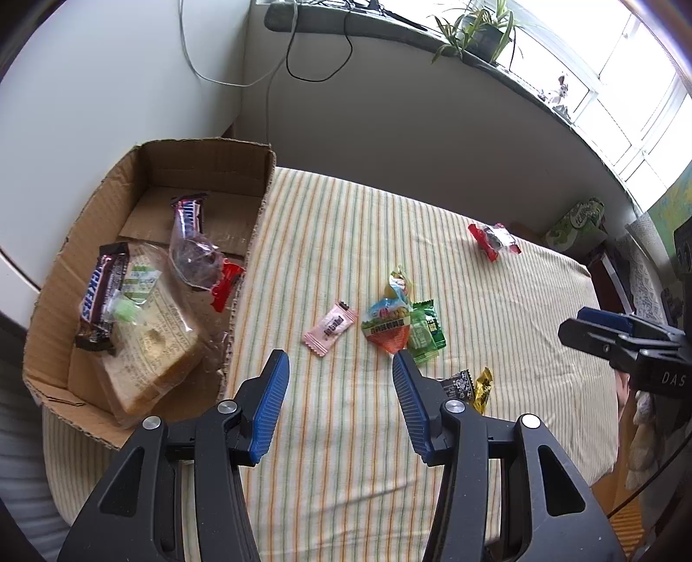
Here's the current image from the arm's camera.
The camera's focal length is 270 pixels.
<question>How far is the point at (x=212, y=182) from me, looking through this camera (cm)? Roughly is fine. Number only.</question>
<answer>24</answer>
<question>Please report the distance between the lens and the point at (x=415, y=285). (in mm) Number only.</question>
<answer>260</answer>
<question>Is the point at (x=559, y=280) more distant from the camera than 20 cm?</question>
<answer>yes</answer>
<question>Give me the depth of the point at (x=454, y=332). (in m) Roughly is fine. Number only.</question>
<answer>0.25</answer>
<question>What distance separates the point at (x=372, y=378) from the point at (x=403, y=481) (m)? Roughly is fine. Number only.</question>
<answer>0.09</answer>
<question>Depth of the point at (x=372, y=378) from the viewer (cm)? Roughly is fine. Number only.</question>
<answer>21</answer>
